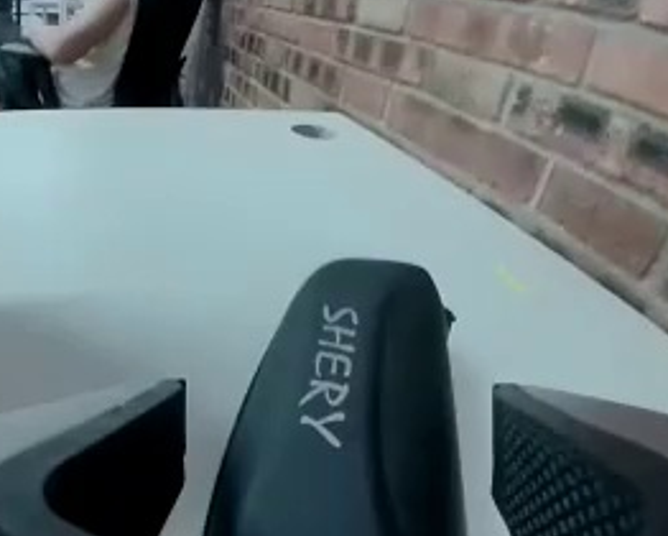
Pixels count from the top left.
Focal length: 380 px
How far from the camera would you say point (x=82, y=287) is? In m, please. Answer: 0.19 m.
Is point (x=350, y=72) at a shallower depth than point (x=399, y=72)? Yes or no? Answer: No.
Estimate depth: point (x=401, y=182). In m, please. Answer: 0.37 m.
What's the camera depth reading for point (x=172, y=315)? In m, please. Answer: 0.19 m.
